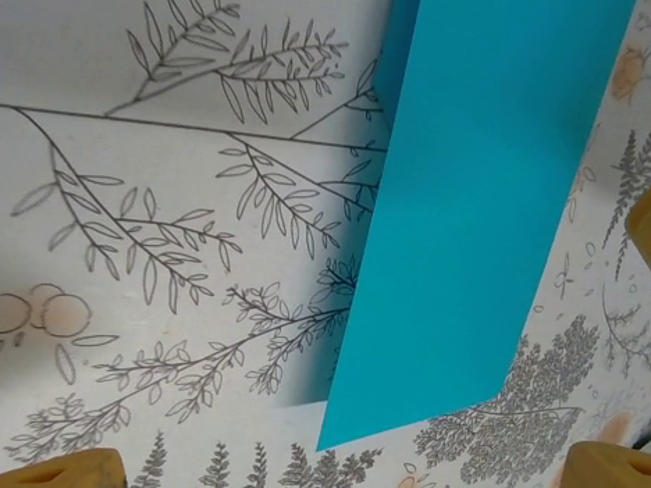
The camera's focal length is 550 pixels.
Depth order question: does the spot at pixel (x=118, y=135) come after the spot at pixel (x=465, y=434) going away from the camera?
nope
Which is the more distant of the spot at pixel (x=288, y=71) and the spot at pixel (x=362, y=348)?
the spot at pixel (x=362, y=348)
Between the spot at pixel (x=288, y=71) and the spot at pixel (x=118, y=135), how far is it?
approx. 3.9 centimetres
